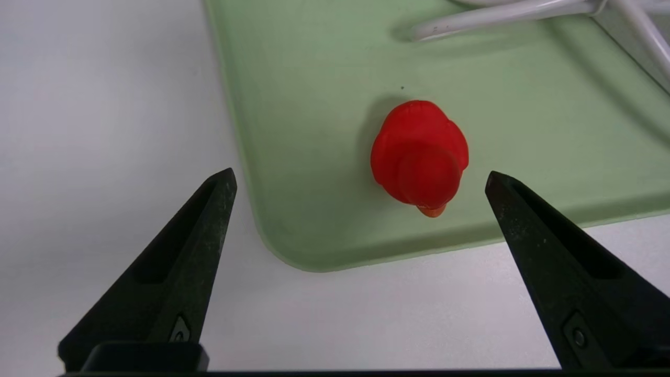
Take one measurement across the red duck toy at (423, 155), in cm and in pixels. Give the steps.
Actual span ≈ 4.2 cm
Edge pixels: (379, 132), (461, 176)
Span in pixels = √((461 − 379)² + (176 − 132)²) = 93 px
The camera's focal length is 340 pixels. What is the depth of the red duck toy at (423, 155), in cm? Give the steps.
Depth = focal length × actual span / span in pixels = 340 × 4.2 / 93 = 15.4 cm
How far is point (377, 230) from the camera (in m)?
0.184
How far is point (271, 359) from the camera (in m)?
0.200
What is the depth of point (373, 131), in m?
0.178
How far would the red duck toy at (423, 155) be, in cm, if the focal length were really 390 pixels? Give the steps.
Depth = focal length × actual span / span in pixels = 390 × 4.2 / 93 = 17.6 cm
